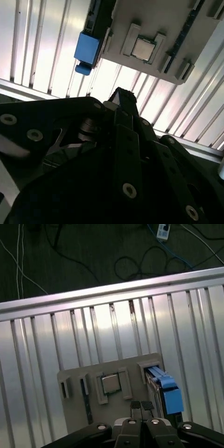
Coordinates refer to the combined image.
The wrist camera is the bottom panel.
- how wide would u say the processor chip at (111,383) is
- From the image, the width of the processor chip at (111,383) is estimated at 3.1 cm.
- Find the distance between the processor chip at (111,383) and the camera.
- Looking through the camera, the processor chip at (111,383) is about 35.5 cm away.
